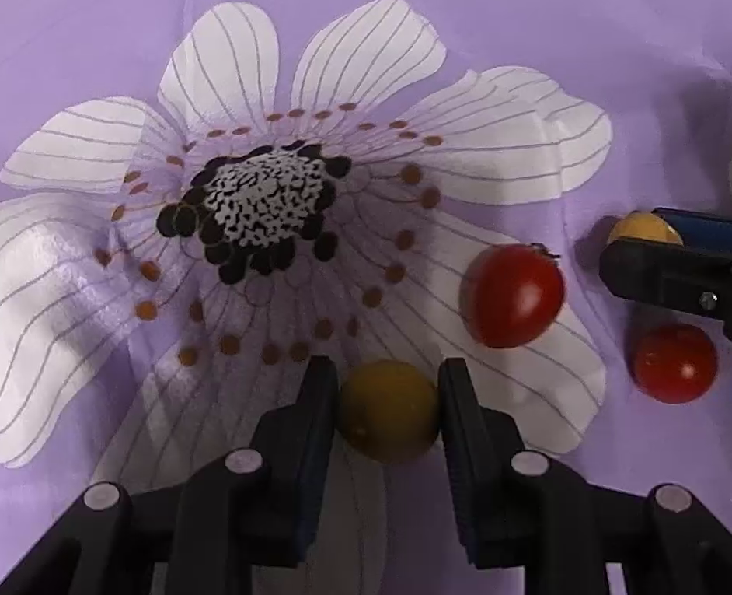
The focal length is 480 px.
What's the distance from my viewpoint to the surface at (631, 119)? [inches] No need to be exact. 6 inches
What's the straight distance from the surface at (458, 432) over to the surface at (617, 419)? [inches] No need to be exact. 3 inches
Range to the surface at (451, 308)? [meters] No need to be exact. 0.14 meters
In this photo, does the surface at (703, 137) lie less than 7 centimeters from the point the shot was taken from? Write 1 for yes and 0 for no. 0
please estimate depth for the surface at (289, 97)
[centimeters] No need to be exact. 16 centimeters
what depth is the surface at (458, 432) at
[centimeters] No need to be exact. 9 centimeters
